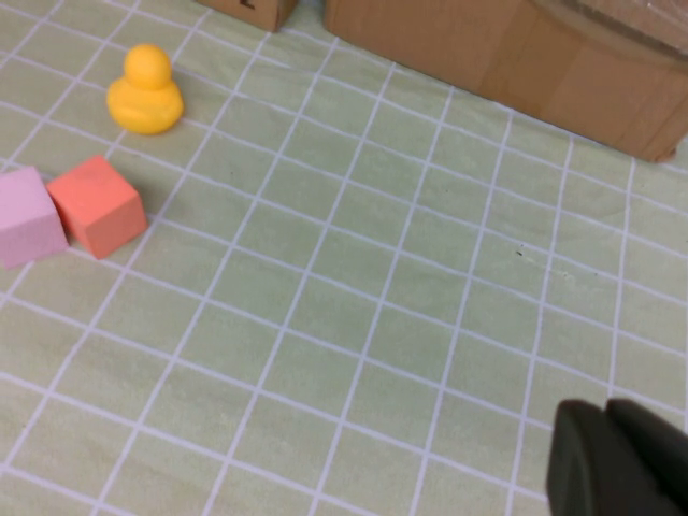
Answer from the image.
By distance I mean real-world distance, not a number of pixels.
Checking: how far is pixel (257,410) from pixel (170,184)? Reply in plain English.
Straight line: 15.6 centimetres.
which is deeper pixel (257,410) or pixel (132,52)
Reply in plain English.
I think pixel (132,52).
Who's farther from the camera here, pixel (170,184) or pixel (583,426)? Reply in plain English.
The more distant is pixel (170,184).
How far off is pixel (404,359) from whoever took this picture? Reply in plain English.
Approximately 37.5 centimetres.
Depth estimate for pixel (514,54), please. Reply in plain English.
It's about 46.3 centimetres away.
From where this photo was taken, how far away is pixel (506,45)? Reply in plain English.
Estimated at 46.0 centimetres.
